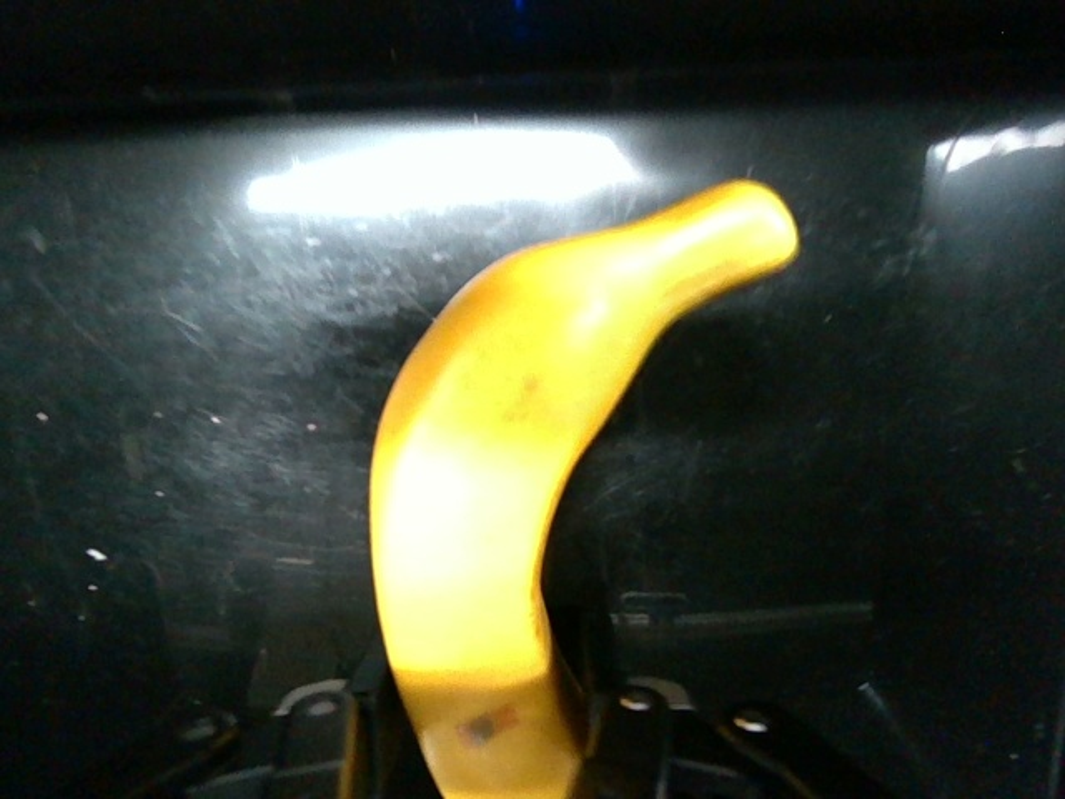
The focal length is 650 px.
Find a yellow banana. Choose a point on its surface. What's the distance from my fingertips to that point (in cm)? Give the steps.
Where the fingertips would meet: pixel (497, 650), depth ~ 16.4 cm
Yellow banana: pixel (500, 500), depth ~ 11.4 cm
Ahead = object depth - fingertip depth = 11.4 - 16.4 = -5.0 cm
Right of the fingertips ~ 0.4 cm
Down from the fingertips ~ -4.6 cm
Straight-line distance = sqrt(ahead**2 + right**2 + down**2) = sqrt((-5.0)**2 + 0.4**2 + (-4.6)**2) = 6.8 cm
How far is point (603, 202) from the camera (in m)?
0.139
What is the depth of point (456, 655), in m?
0.116
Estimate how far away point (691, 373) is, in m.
0.148
